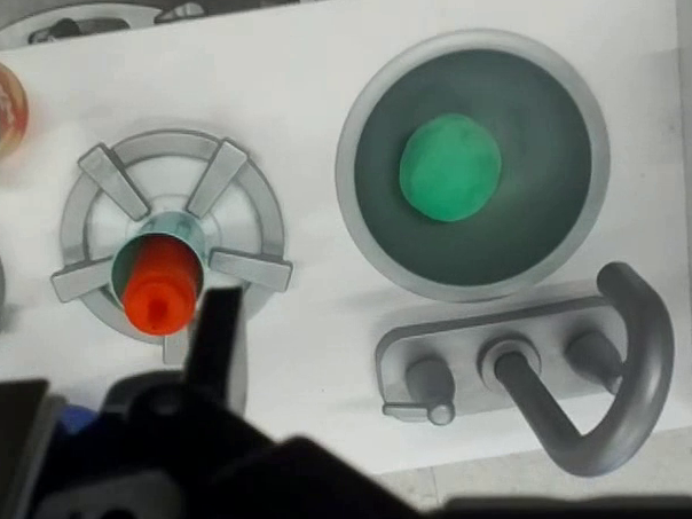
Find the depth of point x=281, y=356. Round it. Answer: The estimated depth of point x=281, y=356 from the camera is 55 cm.
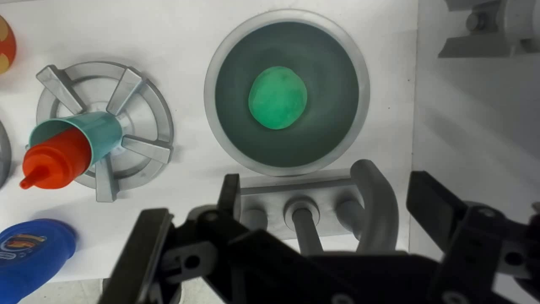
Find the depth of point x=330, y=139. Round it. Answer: The estimated depth of point x=330, y=139 from the camera is 33 cm.
